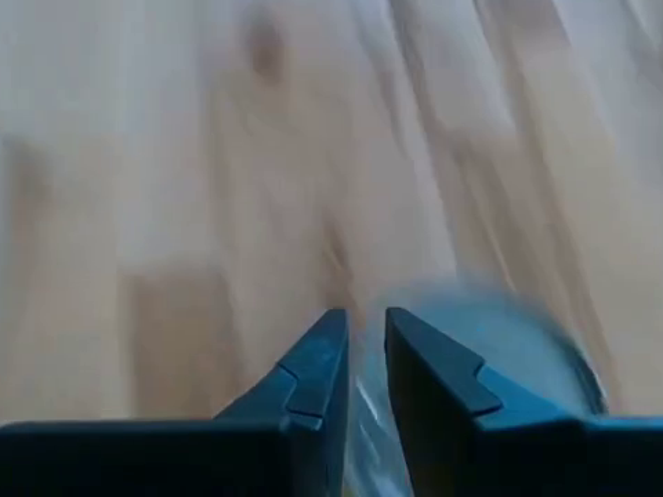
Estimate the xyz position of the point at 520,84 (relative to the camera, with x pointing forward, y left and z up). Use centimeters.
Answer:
(22.0, -9.3, 8.0)

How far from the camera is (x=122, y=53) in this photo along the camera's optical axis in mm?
210

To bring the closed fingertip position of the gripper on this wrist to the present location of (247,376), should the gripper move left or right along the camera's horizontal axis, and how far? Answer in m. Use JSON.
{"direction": "left", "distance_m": 0.042}

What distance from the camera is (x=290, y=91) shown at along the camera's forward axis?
0.688 feet

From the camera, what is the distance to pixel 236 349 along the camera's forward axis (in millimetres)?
172

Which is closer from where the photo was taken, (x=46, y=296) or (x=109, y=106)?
(x=46, y=296)

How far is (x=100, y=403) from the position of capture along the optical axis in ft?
0.54

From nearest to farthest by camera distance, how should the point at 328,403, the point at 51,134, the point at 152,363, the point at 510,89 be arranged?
the point at 328,403, the point at 152,363, the point at 51,134, the point at 510,89

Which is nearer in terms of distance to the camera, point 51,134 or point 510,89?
point 51,134

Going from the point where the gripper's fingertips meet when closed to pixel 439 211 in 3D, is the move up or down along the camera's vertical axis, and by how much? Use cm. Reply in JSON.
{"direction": "up", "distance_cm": 3.5}

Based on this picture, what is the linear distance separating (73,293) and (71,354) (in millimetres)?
23

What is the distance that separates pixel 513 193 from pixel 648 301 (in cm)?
7.2

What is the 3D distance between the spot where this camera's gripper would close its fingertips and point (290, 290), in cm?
7.7

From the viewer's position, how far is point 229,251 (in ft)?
0.60

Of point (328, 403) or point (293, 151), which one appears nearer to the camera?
point (328, 403)

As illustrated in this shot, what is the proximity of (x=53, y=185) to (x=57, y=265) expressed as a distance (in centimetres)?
3.6

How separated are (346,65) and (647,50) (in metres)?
0.16

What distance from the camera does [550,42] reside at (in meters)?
0.23

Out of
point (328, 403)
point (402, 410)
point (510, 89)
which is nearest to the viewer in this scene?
point (328, 403)

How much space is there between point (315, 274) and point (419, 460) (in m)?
0.11

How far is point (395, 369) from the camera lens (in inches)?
3.65

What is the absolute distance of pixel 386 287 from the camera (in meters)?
0.18

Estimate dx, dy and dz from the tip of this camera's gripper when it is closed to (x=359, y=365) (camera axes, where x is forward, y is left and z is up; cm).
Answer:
(6.5, 0.0, -2.6)

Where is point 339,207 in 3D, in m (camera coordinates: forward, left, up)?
(0.193, -0.003, 0.017)

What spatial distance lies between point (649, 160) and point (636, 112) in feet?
0.09

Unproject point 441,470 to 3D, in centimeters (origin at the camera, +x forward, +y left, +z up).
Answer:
(6.9, -1.7, -3.4)

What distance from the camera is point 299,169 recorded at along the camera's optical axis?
0.20 meters
